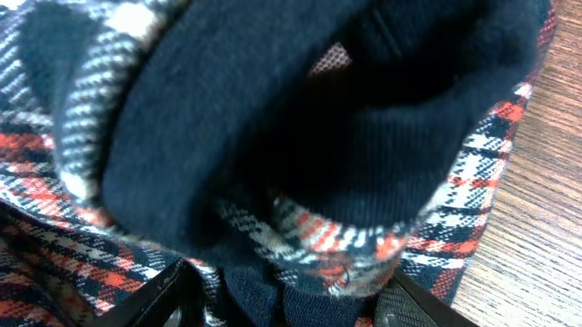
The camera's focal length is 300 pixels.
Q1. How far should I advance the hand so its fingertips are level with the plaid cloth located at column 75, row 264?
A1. Estimated 1.6 cm.

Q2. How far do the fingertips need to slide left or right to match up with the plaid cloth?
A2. Approximately 8.4 cm to the left.

